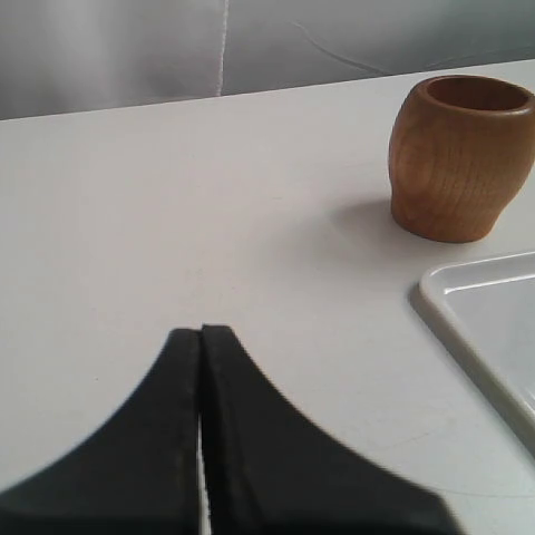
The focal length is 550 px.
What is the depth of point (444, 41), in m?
0.737
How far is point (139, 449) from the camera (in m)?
0.069
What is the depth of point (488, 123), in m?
0.335
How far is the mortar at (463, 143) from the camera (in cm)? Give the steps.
Actual size ≈ 11.7 cm
Edge pixels: (444, 241), (477, 76)
Size in the image = √((477 - 444)² + (241 - 76)²) = 168 px
Distance from the camera = focal length × actual size / size in the image = 550 × 11.7 / 168 = 38.3 cm
